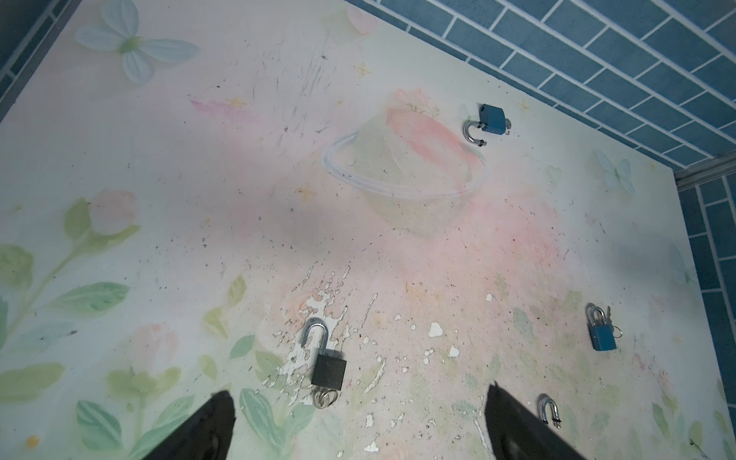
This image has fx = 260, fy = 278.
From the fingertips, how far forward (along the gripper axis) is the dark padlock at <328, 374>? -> around 12.6 centimeters
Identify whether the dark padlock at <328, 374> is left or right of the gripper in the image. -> left
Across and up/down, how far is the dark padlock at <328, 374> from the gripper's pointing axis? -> left 2.9 centimeters, then down 14.0 centimeters
